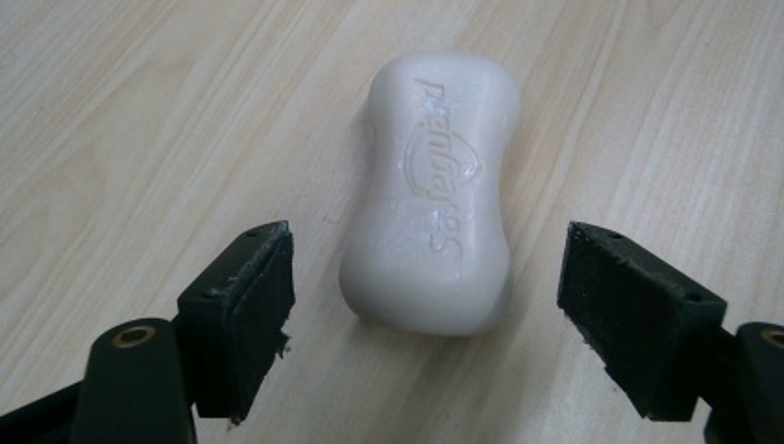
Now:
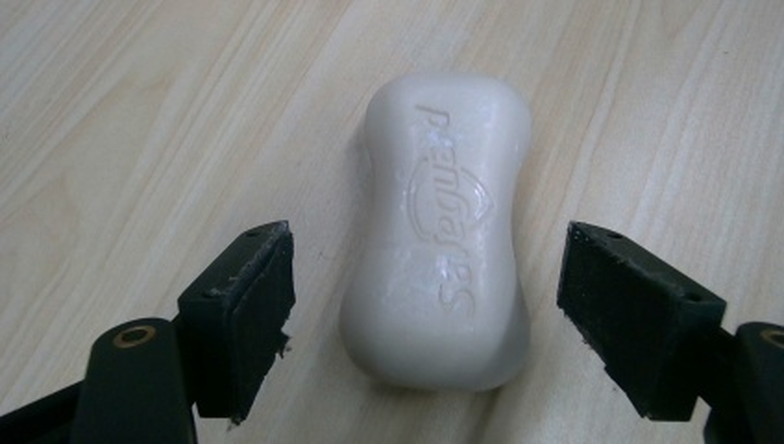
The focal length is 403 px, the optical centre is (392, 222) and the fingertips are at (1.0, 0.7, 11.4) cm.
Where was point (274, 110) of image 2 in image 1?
[286, 88]
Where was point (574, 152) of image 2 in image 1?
[561, 131]
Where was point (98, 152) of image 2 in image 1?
[125, 124]
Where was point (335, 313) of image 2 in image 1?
[336, 271]
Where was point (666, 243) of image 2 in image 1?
[645, 215]
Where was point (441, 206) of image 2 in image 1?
[434, 166]
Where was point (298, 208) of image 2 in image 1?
[305, 177]
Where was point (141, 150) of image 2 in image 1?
[163, 123]
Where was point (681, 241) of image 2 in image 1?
[658, 213]
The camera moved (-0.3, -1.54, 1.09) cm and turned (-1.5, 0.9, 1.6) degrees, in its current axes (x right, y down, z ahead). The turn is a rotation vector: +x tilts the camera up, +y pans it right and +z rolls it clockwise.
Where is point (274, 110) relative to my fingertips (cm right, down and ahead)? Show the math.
Match in image 1: (286, 88)
Lens distortion: small
Without the rotation = (286, 88) rotated by (1.5, -0.9, -1.6) degrees = (274, 79)
Shift in y = 79 - 110 = -31 px
Pixels from centre = 79 - 222 = -143 px
Depth = (focal length * move down - pixels from centre * move ahead) / shift = (403 * (-1.54) - (-143) * 1.09) / (-31) = (-620.62 - (-155.87)) / (-31) = -464.75 / (-31) = 15.0 cm
Right of the camera = (x - centre x) * depth / focal length = (274 - 392) * 15.0 / 403 = -4.4 cm
Down from the camera = (y - centre y) * depth / focal length = (110 - 222) * 15.0 / 403 = -4.2 cm
Offset = (right, down, depth) - fingertips = (-4.4, -4.2, 15.0) - (1.0, 0.7, 11.4) = (-5.4, -4.9, 3.6) cm
Between the fingers? no
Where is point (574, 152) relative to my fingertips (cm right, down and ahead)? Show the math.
Match in image 1: (561, 131)
Lens distortion: small
Without the rotation = (561, 131) rotated by (1.5, -0.9, -1.6) degrees = (552, 116)
Shift in y = 116 - 152 = -36 px
Pixels from centre = 116 - 222 = -106 px
Depth = (focal length * move down - pixels from centre * move ahead) / shift = (403 * (-1.54) - (-106) * 1.09) / (-36) = (-620.62 - (-115.54)) / (-36) = -505.08 / (-36) = 14.0 cm
Right of the camera = (x - centre x) * depth / focal length = (574 - 392) * 14.0 / 403 = 6.3 cm
Down from the camera = (y - centre y) * depth / focal length = (152 - 222) * 14.0 / 403 = -2.4 cm
Offset = (right, down, depth) - fingertips = (6.3, -2.4, 14.0) - (1.0, 0.7, 11.4) = (5.3, -3.1, 2.6) cm
Between the fingers? no
